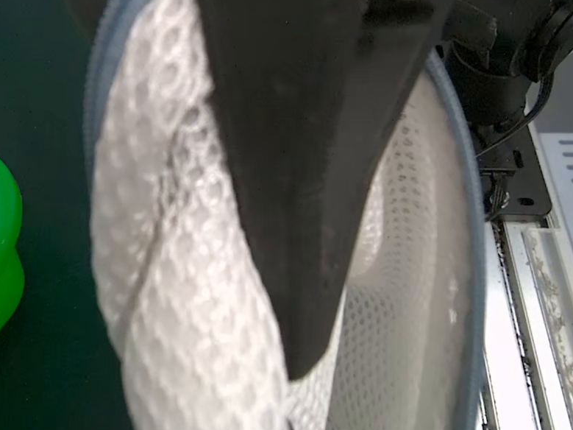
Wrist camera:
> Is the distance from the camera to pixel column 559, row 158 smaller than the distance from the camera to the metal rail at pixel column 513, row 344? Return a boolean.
False
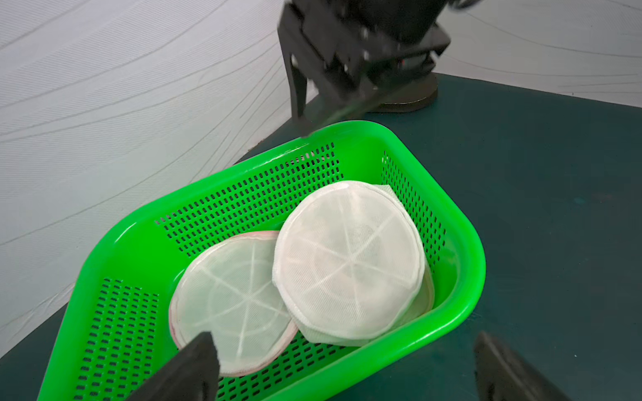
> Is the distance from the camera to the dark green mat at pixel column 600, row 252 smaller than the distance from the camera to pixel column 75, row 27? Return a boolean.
True
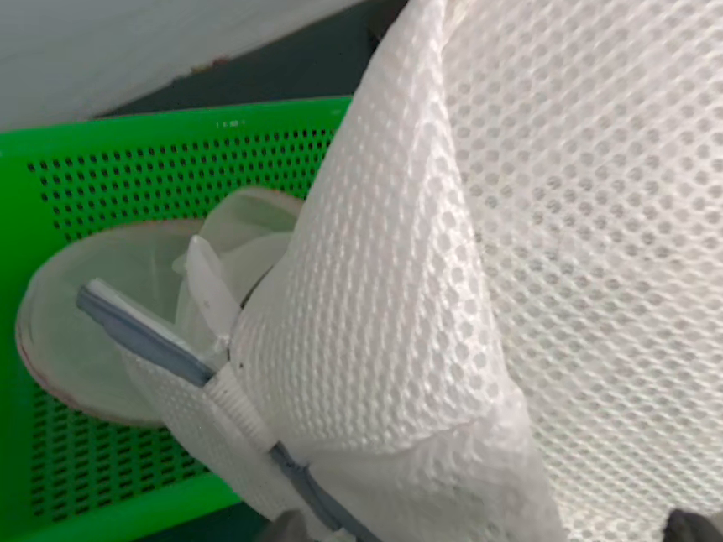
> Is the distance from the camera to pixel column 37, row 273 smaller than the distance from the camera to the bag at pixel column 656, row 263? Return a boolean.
False
